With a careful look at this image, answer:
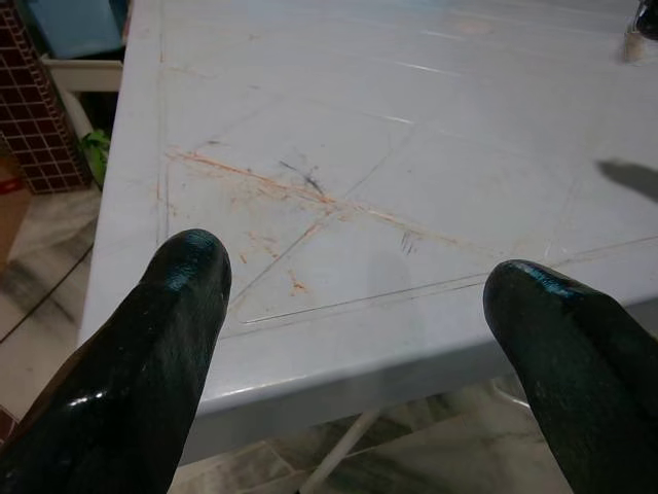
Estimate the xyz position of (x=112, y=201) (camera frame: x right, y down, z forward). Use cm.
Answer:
(-11.9, -2.5, 22.4)

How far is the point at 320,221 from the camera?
0.723 ft

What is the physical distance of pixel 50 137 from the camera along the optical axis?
3.650 ft

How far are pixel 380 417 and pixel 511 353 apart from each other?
32.63 inches

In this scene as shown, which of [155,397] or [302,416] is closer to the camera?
[155,397]

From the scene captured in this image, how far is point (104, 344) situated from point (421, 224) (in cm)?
18.2

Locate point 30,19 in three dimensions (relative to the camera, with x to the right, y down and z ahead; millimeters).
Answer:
(-723, -548, 993)

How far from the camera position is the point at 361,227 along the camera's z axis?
219 mm

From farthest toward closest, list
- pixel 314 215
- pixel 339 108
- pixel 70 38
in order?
pixel 70 38
pixel 339 108
pixel 314 215

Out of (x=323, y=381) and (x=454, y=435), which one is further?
(x=454, y=435)

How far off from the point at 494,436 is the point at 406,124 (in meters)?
0.76

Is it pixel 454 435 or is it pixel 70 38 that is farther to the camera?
pixel 70 38

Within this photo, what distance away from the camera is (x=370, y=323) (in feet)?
0.58

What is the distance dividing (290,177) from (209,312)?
16.8 centimetres

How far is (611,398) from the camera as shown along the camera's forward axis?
2.46 inches

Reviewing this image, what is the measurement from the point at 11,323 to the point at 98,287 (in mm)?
977

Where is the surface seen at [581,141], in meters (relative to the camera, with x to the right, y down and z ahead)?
(0.178, -0.076, 0.297)

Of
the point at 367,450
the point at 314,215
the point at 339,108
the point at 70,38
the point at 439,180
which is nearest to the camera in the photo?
the point at 314,215

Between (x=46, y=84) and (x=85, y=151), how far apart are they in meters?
0.19

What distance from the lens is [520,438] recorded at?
0.83 meters

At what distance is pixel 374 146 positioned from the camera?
0.28 meters

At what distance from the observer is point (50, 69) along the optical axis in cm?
104.0

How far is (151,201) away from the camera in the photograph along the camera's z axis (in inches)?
8.89
